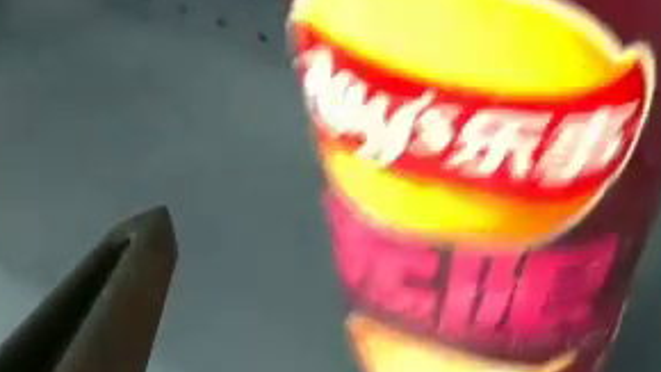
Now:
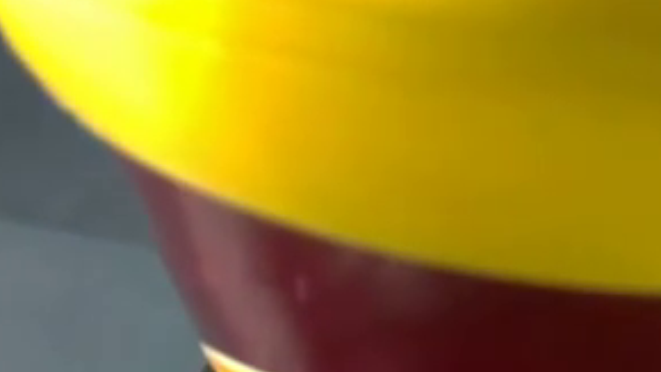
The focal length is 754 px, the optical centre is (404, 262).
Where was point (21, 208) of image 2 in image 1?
out of view
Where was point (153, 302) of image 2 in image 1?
out of view
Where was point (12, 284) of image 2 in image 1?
out of view
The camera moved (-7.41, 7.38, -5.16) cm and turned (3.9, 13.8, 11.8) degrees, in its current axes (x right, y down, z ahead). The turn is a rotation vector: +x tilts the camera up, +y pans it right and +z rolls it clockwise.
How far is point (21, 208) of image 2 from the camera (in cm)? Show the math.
Same point in image 1: out of view, so can't triangulate
Estimated depth: about 30.9 cm
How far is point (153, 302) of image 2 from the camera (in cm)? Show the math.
Same point in image 1: out of view, so can't triangulate
Estimated depth: about 27.8 cm
